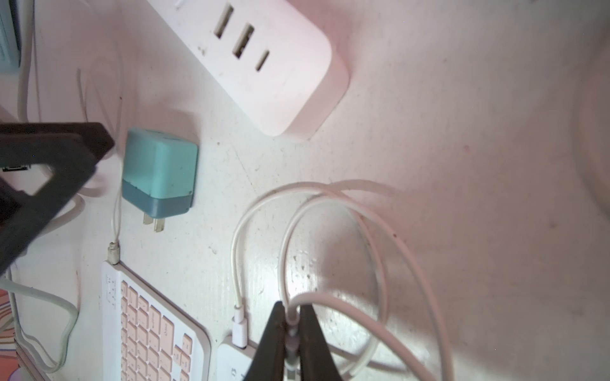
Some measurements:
Would you need to slide right to line up with the teal wall charger at (159, 163)? Reply YES or NO. NO
How far must the arm move sideways so the gripper is aligned with the small white connector at (240, 322)? left 36 mm
Distance from the jaw tips to the small white connector at (240, 322) along the approach axis? 24 mm
Looking through the gripper camera, what's the vertical distance between the gripper's aim line and the small white connector at (240, 322)? down 43 mm
